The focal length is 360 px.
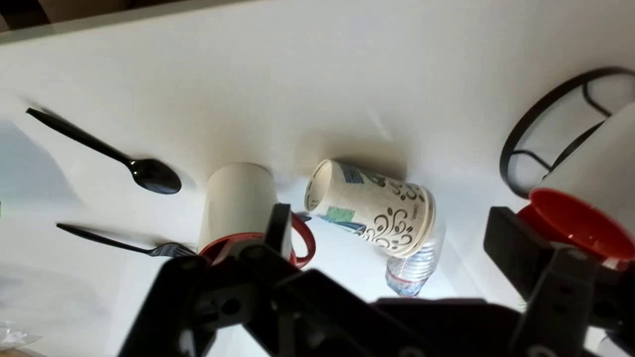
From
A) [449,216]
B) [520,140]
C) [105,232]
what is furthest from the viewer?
[449,216]

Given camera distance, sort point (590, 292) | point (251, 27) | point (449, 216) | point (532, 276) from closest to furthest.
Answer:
point (590, 292) → point (532, 276) → point (251, 27) → point (449, 216)

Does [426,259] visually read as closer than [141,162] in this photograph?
No

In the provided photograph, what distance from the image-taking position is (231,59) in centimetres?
30.7

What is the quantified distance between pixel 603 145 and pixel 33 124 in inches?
18.73

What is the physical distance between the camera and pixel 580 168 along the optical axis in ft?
0.97

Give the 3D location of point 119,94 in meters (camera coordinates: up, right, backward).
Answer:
(0.072, -0.168, -0.307)

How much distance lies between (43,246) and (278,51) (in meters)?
0.33

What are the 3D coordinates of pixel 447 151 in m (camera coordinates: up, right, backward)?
(0.034, 0.152, -0.432)

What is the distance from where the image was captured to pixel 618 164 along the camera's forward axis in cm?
28.5

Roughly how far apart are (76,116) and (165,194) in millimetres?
104

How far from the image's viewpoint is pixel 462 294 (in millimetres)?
691

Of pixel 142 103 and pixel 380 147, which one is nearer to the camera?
pixel 142 103

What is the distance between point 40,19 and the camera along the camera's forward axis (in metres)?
0.35

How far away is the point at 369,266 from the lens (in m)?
0.56

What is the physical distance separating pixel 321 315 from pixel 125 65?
0.29 meters

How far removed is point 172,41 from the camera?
28.8cm

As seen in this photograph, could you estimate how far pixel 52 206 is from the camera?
36.6cm

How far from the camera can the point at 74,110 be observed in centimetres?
30.7

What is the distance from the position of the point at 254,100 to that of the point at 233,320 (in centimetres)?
25.2

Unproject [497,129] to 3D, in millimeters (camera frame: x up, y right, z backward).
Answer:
(60, 208, -424)

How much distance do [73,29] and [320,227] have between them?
0.32m

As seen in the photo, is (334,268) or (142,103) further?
(334,268)
